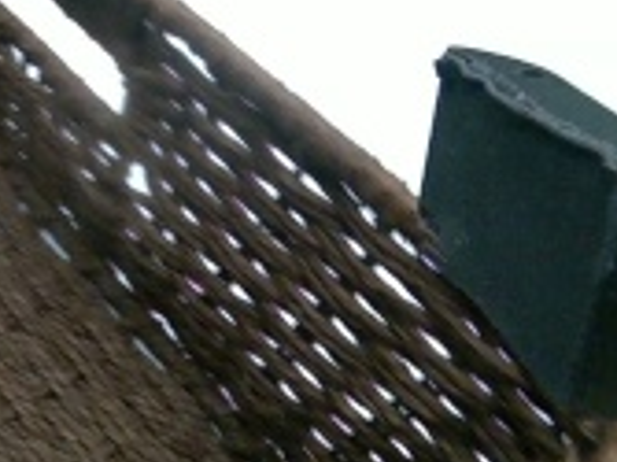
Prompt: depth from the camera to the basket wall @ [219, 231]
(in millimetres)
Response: 222 mm

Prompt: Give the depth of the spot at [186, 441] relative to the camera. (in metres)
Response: 0.250 m

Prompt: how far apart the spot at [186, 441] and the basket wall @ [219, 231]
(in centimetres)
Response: 7.2 cm

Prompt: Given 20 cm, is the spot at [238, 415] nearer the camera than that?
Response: no

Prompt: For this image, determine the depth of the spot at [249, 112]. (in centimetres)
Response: 20.2 cm

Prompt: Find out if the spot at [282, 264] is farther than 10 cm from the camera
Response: yes

